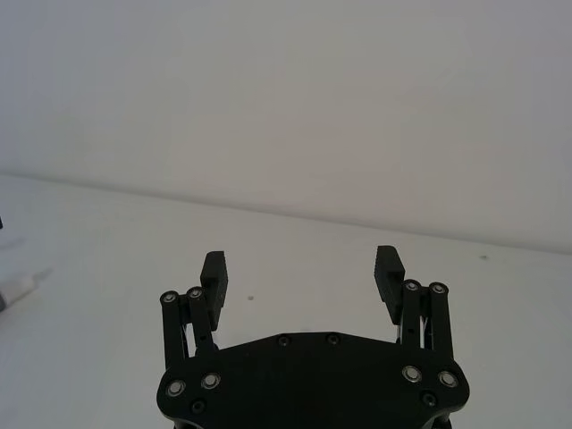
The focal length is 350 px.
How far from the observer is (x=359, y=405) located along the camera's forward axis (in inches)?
3.71

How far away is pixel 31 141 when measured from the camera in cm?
56.3

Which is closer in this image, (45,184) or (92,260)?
(92,260)

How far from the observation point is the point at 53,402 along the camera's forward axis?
10.47 inches

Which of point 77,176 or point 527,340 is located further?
point 77,176

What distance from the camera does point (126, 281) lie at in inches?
14.67

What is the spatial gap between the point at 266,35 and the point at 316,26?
0.057 m

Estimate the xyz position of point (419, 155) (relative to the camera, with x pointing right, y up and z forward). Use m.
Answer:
(0.163, 0.073, 0.432)

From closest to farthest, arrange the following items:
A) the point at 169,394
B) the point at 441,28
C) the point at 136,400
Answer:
the point at 169,394 → the point at 136,400 → the point at 441,28

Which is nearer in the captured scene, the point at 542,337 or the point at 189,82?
the point at 542,337

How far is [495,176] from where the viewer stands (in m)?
0.430

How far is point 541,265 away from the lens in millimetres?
416

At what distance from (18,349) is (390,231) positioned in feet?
1.385

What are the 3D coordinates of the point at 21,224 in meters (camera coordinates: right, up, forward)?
(-0.347, -0.014, 0.454)

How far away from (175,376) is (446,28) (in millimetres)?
403

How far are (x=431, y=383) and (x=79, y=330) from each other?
326 millimetres

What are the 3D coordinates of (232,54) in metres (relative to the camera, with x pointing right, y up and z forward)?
(-0.065, 0.190, 0.415)

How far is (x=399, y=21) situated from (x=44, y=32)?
1.501ft

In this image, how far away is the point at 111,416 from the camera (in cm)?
25.8

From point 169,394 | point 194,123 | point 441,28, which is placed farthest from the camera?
point 194,123

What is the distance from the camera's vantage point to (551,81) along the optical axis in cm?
36.5

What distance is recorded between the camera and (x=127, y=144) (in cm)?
52.3

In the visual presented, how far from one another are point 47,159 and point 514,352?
0.690m
